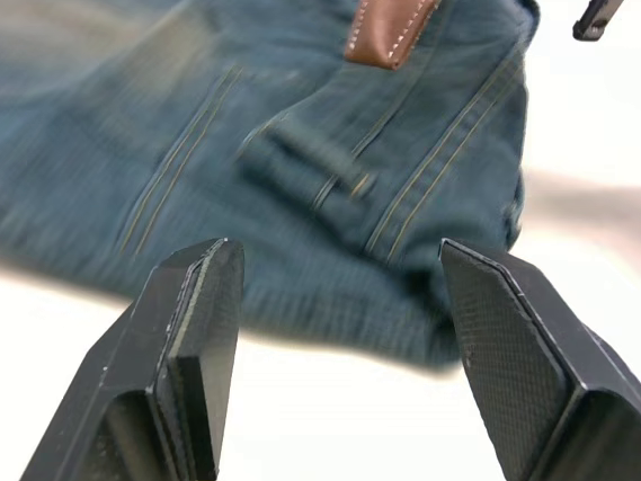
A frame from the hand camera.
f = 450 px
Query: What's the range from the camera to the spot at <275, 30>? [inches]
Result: approximately 10.6in
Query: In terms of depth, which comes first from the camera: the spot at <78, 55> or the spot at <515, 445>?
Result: the spot at <515, 445>
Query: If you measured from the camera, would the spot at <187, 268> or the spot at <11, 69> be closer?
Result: the spot at <187, 268>
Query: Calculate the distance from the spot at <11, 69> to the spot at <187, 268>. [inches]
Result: approximately 7.5in
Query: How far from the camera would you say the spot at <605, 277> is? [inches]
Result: approximately 8.2in
